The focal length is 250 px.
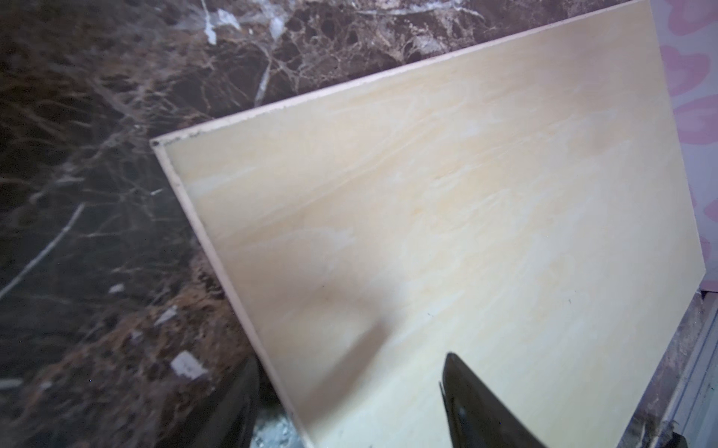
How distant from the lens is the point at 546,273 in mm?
168

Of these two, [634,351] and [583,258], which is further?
[634,351]

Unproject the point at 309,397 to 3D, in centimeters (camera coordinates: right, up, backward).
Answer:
(-1.7, -6.6, -10.2)

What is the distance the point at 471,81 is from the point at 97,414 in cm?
21.4

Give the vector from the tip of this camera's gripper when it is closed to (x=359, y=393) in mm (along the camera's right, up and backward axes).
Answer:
(4, -19, -15)

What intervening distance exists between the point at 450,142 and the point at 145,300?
0.15m

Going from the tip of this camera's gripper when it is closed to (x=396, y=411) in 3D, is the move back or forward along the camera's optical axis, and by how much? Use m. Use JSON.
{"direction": "forward", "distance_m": 0.022}

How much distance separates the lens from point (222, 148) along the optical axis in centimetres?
9.3

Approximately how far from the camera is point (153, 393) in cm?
8.6

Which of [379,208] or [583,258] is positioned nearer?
[379,208]

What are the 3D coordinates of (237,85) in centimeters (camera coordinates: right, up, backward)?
(-4.5, 5.1, -9.9)

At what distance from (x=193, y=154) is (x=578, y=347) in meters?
0.26

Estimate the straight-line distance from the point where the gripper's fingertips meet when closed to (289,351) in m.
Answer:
0.03

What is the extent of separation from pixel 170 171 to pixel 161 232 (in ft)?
0.07

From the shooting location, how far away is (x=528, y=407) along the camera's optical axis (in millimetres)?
157

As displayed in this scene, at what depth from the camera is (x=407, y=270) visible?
0.398 ft

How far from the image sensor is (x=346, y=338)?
0.11 metres

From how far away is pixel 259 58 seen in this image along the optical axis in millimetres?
103

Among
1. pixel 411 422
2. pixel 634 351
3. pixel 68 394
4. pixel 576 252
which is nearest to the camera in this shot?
pixel 68 394

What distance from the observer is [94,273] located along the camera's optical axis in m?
0.08

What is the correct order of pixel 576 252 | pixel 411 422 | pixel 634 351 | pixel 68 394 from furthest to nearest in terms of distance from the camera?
pixel 634 351 > pixel 576 252 > pixel 411 422 > pixel 68 394

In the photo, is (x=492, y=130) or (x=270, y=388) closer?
(x=270, y=388)

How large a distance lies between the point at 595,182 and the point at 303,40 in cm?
23.6

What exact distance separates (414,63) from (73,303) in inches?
6.53

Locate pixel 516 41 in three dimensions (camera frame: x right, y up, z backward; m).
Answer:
(0.111, 0.114, -0.167)

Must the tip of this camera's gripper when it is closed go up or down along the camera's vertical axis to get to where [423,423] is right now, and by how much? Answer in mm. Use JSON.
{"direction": "down", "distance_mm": 42}

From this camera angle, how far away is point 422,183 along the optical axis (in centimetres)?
12.8
